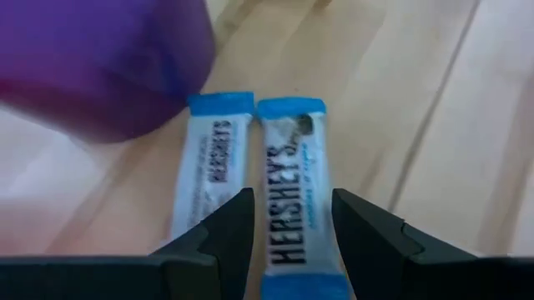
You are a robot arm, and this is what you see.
The TCP must translate sideways to align with the purple bucket @ <101, 57>, by seven centimetres to the left.
